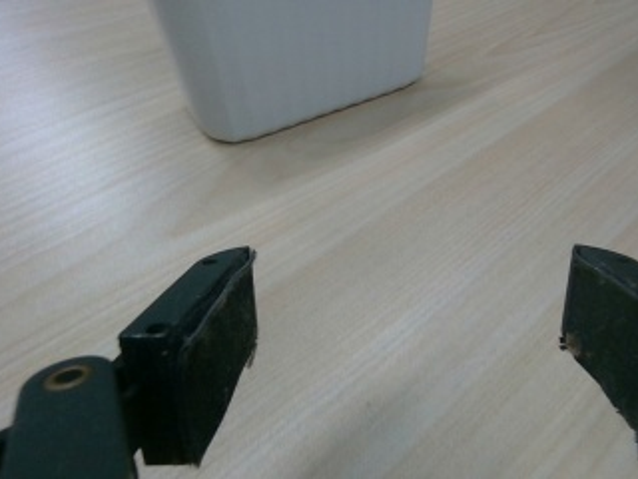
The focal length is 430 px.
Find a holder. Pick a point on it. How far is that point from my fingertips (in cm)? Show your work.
Where the fingertips would meet: at (413, 268), depth ≈ 11.4 cm
Holder: at (294, 60), depth ≈ 21.3 cm
Ahead = object depth − fingertip depth = 21.3 − 11.4 = 9.9 cm
Right of the fingertips ≈ -5.1 cm
Down from the fingertips ≈ -9.6 cm
Straight-line distance = √(ahead² + right² + down²) = √(9.9² + (-5.1)² + (-9.6)²) = 14.7 cm
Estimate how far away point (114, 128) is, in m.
0.242
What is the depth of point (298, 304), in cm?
17.2
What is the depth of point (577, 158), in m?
0.239
